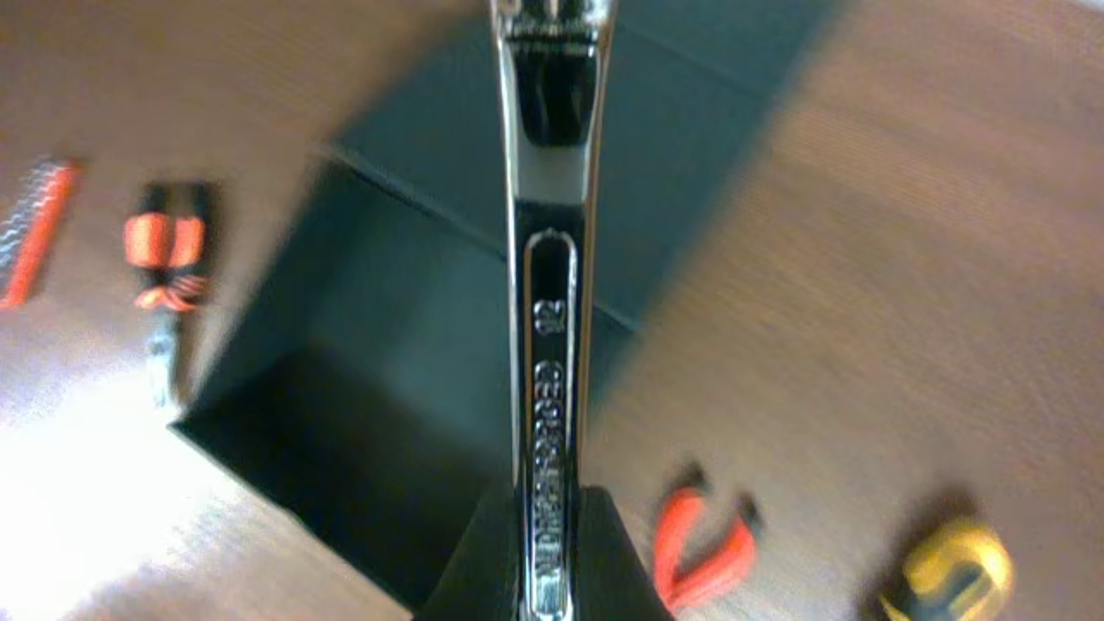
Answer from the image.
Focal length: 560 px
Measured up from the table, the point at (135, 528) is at 0 centimetres.
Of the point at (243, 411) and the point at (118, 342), the point at (118, 342) is lower.
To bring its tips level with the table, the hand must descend 26 centimetres.
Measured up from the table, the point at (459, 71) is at 5 centimetres.
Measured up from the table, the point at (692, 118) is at 2 centimetres.
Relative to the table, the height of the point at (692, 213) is 5 centimetres.
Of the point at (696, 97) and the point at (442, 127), the point at (442, 127) is higher.
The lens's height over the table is 35 centimetres.
